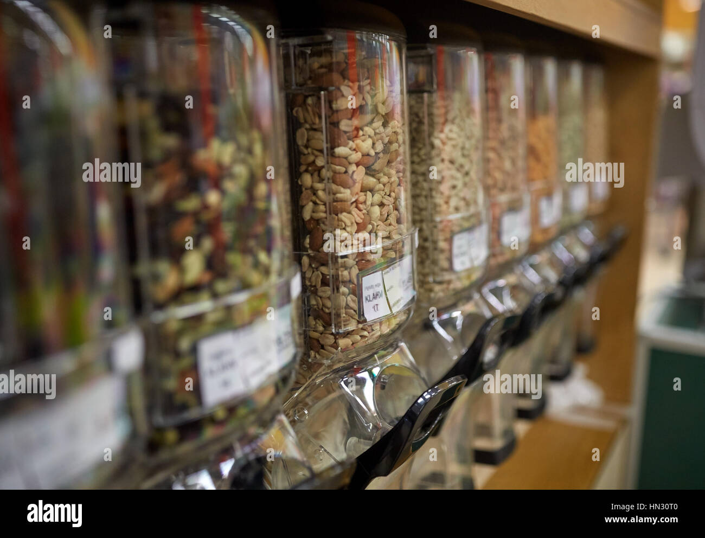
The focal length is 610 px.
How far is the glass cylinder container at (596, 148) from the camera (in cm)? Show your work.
Opposite edges: (598, 65), (597, 214)
Physical size ~ 31.5 cm
Size in pixels = sqrt((598 - 597)**2 + (214 - 65)**2) = 149 px
Depth = focal length * physical size / size in pixels = 610 * 31.5 / 149 = 129.0 cm
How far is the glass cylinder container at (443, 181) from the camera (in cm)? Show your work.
Opposite edges: (443, 25), (452, 296)
Physical size ~ 30.0 cm
Size in pixels = sqrt((452 - 443)**2 + (296 - 25)**2) = 271 px
Depth = focal length * physical size / size in pixels = 610 * 30.0 / 271 = 67.5 cm
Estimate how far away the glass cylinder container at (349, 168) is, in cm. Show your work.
Opposite edges: (341, 0), (356, 351)
Physical size ~ 29.3 cm
Size in pixels = sqrt((356 - 341)**2 + (351 - 0)**2) = 351 px
Depth = focal length * physical size / size in pixels = 610 * 29.3 / 351 = 50.9 cm
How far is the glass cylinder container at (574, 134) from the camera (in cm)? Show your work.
Opposite edges: (569, 60), (574, 223)
Physical size ~ 29.7 cm
Size in pixels = sqrt((574 - 569)**2 + (223 - 60)**2) = 163 px
Depth = focal length * physical size / size in pixels = 610 * 29.7 / 163 = 111.1 cm
